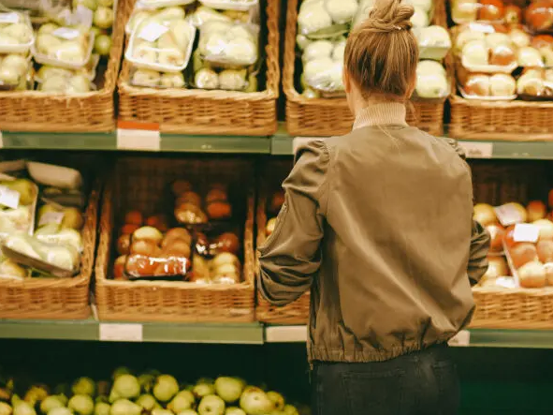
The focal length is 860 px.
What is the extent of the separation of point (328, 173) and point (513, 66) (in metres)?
1.18

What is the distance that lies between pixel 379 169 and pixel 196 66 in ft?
3.59

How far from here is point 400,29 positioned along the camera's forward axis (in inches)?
65.7

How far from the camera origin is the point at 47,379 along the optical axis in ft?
10.6

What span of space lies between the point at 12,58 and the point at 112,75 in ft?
1.01

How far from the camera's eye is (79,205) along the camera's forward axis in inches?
114

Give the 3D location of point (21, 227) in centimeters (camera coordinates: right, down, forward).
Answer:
(-81, 6, 278)

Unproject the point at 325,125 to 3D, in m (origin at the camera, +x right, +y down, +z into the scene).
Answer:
(0.14, -0.24, 2.54)

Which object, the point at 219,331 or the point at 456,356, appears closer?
the point at 219,331

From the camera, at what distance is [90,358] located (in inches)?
130

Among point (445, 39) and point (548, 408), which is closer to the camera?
point (445, 39)

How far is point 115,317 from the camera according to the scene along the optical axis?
8.64ft

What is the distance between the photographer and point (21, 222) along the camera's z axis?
2.78m

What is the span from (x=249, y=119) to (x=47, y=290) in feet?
2.60

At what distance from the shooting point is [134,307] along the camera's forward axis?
2.63 m

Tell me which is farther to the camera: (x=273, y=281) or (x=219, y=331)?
(x=219, y=331)

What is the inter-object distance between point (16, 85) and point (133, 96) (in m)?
0.36

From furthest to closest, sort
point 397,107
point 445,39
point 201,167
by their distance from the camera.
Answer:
point 201,167, point 445,39, point 397,107

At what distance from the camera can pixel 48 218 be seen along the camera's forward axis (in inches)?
111

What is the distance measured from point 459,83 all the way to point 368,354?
120cm

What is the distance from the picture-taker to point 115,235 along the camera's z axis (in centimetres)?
296

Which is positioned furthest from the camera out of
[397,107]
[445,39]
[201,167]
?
[201,167]

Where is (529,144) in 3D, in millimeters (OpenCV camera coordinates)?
(762, -189, 2552)
